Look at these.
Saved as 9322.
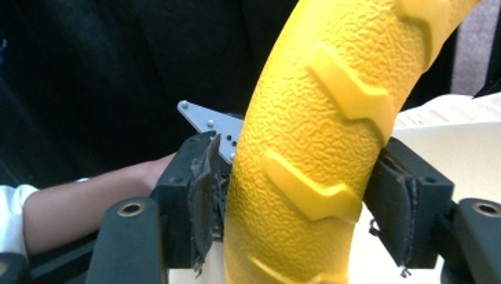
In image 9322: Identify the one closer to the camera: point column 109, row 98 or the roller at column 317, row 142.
roller at column 317, row 142

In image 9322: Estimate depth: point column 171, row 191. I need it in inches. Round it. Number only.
3

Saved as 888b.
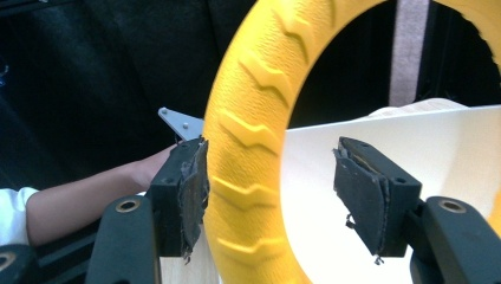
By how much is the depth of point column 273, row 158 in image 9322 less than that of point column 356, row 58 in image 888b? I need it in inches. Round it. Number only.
49

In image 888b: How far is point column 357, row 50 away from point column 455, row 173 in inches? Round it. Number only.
47

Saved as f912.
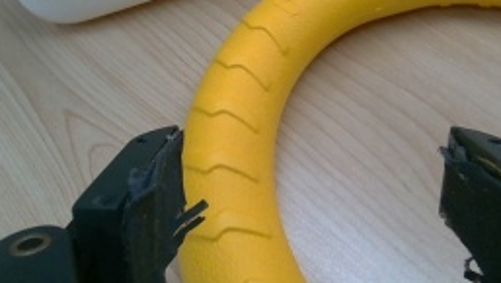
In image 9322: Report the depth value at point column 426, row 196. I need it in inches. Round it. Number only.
3

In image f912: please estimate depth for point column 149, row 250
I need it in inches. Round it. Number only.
3

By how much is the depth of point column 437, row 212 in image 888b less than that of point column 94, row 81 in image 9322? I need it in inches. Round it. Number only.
42

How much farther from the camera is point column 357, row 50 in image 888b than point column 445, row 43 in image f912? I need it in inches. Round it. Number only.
42

